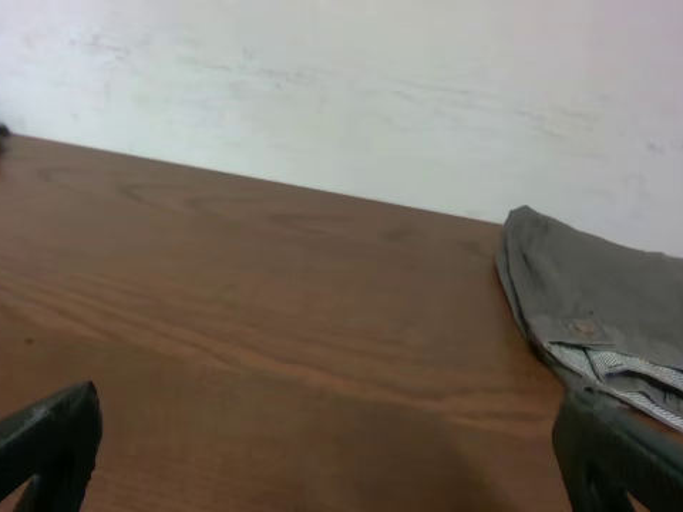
Q1. The surface at (x=302, y=400) further away than the surface at (x=366, y=487)? (Y/N)
A1. Y

Q2. The surface at (x=97, y=339) further away than the surface at (x=471, y=184)? (Y/N)
A2. N

Q3. The surface at (x=221, y=343) further away than the surface at (x=401, y=43)? (Y/N)
A3. N

Q4. Let me know the depth of the surface at (x=554, y=336). Tell me briefly.
A4. 367 mm, roughly.

Q5. What's the length of the vector from the surface at (x=471, y=184) to the surface at (x=302, y=400)? Tell me briefly.
A5. roughly 386 mm

